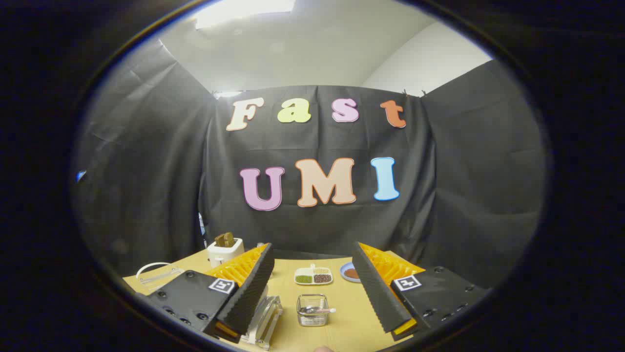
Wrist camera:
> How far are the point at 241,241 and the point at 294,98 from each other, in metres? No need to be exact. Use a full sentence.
The real-world distance between the point at 241,241 and the point at 294,98 is approximately 1.18 metres.
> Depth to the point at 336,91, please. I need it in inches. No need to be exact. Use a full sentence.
The camera is separated from the point at 336,91 by 43 inches.
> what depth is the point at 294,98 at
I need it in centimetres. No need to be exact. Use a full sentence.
Relative to the camera, the point at 294,98 sits at a depth of 109 centimetres.
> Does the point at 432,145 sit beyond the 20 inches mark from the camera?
yep
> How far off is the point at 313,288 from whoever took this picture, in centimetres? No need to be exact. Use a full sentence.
The estimated depth of the point at 313,288 from the camera is 48 centimetres.
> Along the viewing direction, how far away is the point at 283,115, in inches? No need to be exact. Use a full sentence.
Relative to the camera, the point at 283,115 sits at a depth of 42 inches.
